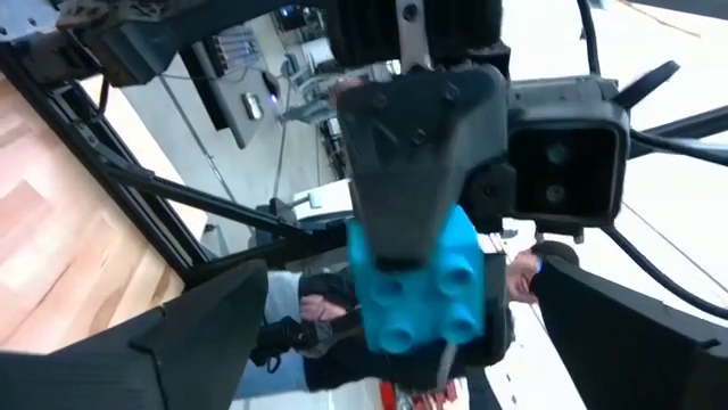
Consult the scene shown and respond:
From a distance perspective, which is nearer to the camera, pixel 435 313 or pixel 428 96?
pixel 435 313

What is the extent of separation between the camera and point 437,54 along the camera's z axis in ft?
0.47

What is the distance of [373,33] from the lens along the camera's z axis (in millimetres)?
142

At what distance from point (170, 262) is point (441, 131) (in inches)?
23.59

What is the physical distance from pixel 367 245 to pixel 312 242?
527 mm

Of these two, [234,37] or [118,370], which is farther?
[234,37]

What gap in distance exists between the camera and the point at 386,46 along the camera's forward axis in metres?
0.14

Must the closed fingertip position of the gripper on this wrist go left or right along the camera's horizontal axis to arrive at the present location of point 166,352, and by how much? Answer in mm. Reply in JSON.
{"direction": "left", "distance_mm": 44}

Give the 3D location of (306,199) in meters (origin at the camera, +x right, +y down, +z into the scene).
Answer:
(-0.414, -0.059, 2.521)

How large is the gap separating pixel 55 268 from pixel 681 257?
110.25 inches

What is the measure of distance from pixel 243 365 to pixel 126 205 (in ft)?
1.76

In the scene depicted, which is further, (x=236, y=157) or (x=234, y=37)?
(x=236, y=157)

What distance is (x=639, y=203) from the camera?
8.005ft

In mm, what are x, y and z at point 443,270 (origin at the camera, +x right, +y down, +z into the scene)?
(18, 15, 87)

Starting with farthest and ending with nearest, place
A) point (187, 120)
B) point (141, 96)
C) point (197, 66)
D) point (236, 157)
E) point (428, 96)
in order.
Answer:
point (236, 157)
point (187, 120)
point (141, 96)
point (197, 66)
point (428, 96)

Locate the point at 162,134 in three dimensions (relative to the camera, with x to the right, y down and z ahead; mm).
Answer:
(-1183, -424, 2113)

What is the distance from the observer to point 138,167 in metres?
0.51

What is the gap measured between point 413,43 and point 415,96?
0.085ft

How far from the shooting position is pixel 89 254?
446 millimetres

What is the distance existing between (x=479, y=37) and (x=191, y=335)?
135mm

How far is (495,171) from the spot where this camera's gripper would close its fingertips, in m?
0.08

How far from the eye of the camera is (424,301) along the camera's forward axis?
3.62 inches

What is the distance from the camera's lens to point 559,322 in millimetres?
93

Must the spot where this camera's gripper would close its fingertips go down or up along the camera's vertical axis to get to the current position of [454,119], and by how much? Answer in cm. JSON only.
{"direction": "up", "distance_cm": 4.8}

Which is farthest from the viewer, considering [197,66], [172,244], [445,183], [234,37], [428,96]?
[234,37]

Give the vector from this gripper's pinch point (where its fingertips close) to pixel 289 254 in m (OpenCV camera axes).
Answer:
(-0.140, 0.058, 0.507)

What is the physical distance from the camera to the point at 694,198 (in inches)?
83.12
